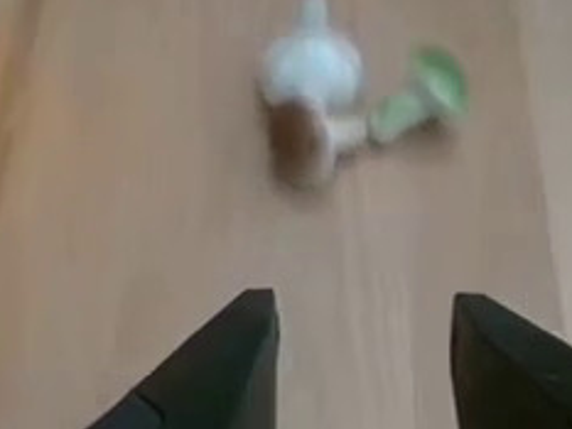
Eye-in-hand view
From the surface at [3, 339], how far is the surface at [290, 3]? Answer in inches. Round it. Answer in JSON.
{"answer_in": 6}
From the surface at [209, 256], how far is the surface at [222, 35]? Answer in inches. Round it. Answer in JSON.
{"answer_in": 4}
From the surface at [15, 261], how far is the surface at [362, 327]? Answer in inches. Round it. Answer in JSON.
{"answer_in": 5}
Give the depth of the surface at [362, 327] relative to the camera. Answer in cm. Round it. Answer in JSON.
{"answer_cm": 25}
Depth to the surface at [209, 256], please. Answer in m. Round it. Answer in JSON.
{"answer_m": 0.26}
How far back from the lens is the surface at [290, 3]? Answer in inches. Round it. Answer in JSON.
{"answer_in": 12}
